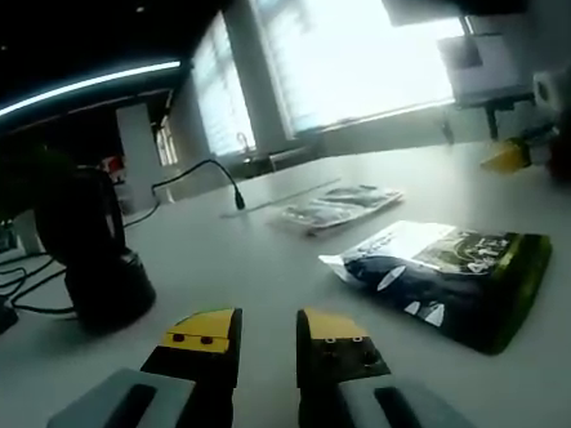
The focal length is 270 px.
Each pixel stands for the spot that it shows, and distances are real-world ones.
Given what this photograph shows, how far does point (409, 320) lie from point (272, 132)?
7.979 feet

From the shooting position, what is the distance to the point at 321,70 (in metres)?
1.71

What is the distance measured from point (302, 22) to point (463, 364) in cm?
214.7

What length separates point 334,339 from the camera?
0.300 ft

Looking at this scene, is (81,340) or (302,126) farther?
(302,126)

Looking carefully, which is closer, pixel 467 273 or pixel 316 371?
pixel 316 371

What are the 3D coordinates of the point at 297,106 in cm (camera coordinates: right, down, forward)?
(10.3, -85.4, 205.5)

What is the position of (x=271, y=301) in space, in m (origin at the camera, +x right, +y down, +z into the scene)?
(-0.011, 0.076, 0.230)

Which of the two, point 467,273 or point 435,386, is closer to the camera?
point 435,386

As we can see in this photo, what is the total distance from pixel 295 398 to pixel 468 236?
19.4 cm

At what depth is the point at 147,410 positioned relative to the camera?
5.1 centimetres

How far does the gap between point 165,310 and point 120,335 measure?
5.7 cm

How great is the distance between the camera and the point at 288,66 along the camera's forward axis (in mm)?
1962

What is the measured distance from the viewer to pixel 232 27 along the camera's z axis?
2.32m

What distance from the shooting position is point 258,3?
1921 millimetres

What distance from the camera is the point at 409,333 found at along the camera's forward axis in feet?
0.45

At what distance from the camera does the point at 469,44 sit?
63.8 centimetres
